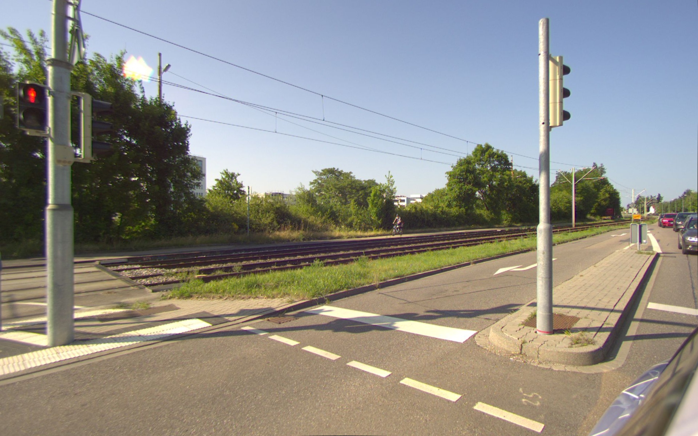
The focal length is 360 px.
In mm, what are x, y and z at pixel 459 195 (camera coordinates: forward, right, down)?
(46319, 14820, -2308)

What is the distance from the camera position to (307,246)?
2013cm

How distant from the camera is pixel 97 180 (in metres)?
19.3

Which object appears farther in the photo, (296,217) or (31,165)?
(296,217)

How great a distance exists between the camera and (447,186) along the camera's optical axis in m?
47.1

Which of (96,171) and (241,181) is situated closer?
(96,171)

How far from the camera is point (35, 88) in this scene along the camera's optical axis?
4.41m

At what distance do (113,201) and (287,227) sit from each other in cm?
1139

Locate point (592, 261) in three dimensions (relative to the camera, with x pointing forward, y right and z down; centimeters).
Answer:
(1124, 772, 143)

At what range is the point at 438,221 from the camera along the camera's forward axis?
41.9 metres

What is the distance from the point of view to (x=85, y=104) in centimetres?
478

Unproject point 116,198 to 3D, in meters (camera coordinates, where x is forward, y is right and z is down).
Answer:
(19.67, -12.39, -0.79)

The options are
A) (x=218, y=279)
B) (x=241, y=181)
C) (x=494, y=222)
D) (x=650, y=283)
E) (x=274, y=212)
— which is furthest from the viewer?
(x=494, y=222)

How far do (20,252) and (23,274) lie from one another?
6800 millimetres

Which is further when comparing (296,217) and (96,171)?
(296,217)

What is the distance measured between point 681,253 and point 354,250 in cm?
1304

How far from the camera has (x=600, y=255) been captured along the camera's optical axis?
42.0 feet

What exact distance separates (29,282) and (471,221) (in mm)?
46153

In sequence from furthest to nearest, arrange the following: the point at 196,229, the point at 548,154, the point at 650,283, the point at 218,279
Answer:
the point at 196,229 → the point at 218,279 → the point at 650,283 → the point at 548,154

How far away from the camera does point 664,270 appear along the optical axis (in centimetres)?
943

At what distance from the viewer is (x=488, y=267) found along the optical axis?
10.7 meters

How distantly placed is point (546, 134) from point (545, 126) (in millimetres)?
101

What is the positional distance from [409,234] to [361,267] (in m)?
20.9
